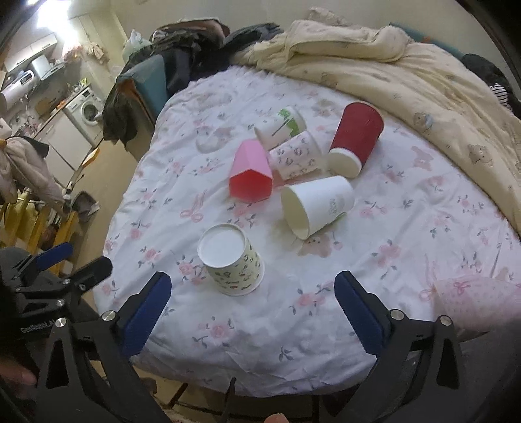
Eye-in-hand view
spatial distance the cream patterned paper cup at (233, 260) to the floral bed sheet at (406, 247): 8.8 inches
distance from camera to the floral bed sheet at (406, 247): 8.1 inches
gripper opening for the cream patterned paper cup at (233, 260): 2.1 inches
